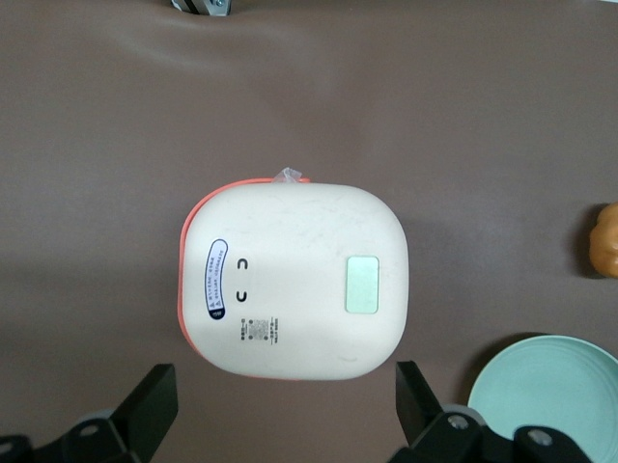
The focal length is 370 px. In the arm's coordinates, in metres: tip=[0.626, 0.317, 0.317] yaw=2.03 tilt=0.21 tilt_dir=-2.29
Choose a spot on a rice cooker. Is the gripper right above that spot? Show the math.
Rice cooker: at (294, 280)
Where the gripper would land: (316, 311)
Error right in the image ~ -0.016 m
Error up in the image ~ 0.024 m
Image right, in the arm's axes = (cos(yaw), sin(yaw)) = (cos(2.03), sin(2.03)) = (-0.443, 0.896)
Image up, in the arm's axes = (-sin(yaw), cos(yaw)) = (-0.896, -0.443)
Move = error right * image right + error up * image up = -0.016 * (-0.443, 0.896) + 0.024 * (-0.896, -0.443) = (-0.014, -0.025) m
Target = tip + move = (0.626, 0.317) + (-0.014, -0.025) = (0.612, 0.292) m
Distance to move = sqrt((-0.014)**2 + (-0.025)**2) = 0.029 m
Lined up (within 0.02 m)? 0.029 >= 0.02, so no
